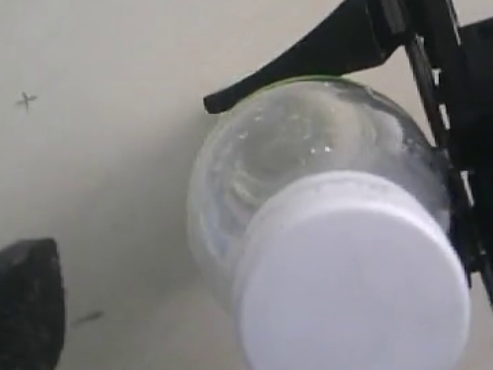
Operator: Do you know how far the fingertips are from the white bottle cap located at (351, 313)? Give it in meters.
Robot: 0.018 m.
